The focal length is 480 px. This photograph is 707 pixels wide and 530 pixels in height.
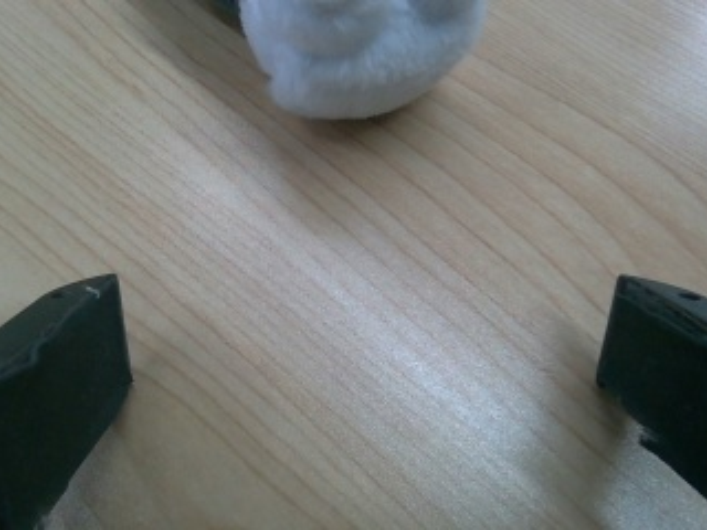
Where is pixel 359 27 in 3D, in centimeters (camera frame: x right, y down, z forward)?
(0.1, -4.4, 8.9)

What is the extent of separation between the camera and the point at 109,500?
85 millimetres

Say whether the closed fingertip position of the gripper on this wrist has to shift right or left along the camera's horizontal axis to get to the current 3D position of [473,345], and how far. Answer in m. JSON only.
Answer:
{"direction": "right", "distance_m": 0.024}

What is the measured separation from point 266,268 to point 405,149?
48 mm

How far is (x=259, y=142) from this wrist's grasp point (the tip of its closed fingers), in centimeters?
4.6

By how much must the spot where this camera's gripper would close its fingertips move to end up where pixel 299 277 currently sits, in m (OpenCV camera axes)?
(-0.013, -0.004, -0.006)

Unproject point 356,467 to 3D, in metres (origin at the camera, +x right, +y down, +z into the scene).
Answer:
(0.001, 0.038, 0.090)

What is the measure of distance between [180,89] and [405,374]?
97mm

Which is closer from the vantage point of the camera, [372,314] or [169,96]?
[372,314]

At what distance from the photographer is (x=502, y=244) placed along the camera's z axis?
0.113 metres

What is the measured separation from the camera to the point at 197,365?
0.096 metres

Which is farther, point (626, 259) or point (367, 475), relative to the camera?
point (626, 259)

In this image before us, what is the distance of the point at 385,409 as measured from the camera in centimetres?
9.5

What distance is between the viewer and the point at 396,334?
0.102m

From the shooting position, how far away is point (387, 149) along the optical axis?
12.3cm

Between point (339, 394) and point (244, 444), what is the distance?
0.068 ft

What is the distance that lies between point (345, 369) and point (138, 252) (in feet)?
0.177

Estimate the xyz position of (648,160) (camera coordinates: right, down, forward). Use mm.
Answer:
(74, -27, 126)

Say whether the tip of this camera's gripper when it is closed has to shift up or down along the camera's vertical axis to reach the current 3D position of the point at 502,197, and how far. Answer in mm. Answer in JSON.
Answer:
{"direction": "up", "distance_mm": 23}

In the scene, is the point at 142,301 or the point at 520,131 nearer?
the point at 142,301

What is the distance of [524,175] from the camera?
0.122m

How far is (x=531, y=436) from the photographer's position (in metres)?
0.095

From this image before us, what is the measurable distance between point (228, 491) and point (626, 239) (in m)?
0.102

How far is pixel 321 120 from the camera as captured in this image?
12.6cm

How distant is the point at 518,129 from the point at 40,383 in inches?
4.71
